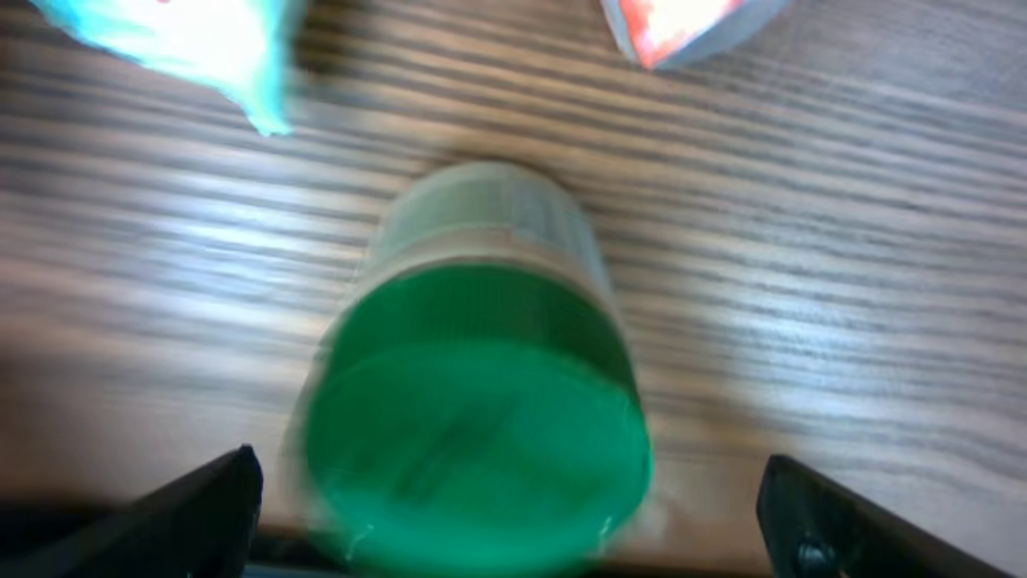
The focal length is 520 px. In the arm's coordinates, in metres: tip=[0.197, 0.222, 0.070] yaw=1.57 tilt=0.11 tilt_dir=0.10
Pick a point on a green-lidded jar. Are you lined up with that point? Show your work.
Green-lidded jar: at (478, 455)
Spot straight below the gripper: (507, 478)
Offset right in the image ≈ -0.005 m
Offset up in the image ≈ 0.013 m
Image right, in the arm's axes = (cos(yaw), sin(yaw)) = (cos(1.57), sin(1.57)) = (0.001, 1.000)
Image up, in the arm's axes = (-sin(yaw), cos(yaw)) = (-1.000, 0.001)
Move = offset right × image right + offset up × image up = -0.005 × (0.001, 1.000) + 0.013 × (-1.000, 0.001) = (-0.013, -0.005) m
Target = tip + move = (0.197, 0.222) + (-0.013, -0.005) = (0.184, 0.217) m
Length of the move = √((-0.013)² + (-0.005)²) = 0.014 m
Lined up (within 0.02 m)? 0.014 < 0.02, so yes
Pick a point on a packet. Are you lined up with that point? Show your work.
Packet: at (215, 42)
Spot straight below the gripper: (507, 478)
Offset right in the image ≈ -0.057 m
Offset up in the image ≈ 0.068 m
Image right, in the arm's axes = (cos(yaw), sin(yaw)) = (cos(1.57), sin(1.57)) = (0.001, 1.000)
Image up, in the arm's axes = (-sin(yaw), cos(yaw)) = (-1.000, 0.001)
Move = offset right × image right + offset up × image up = -0.057 × (0.001, 1.000) + 0.068 × (-1.000, 0.001) = (-0.068, -0.057) m
Target = tip + move = (0.197, 0.222) + (-0.068, -0.057) = (0.129, 0.165) m
Length of the move = √((-0.068)² + (-0.057)²) = 0.089 m
Lined up (within 0.02 m)? 0.089 ≥ 0.02, so no
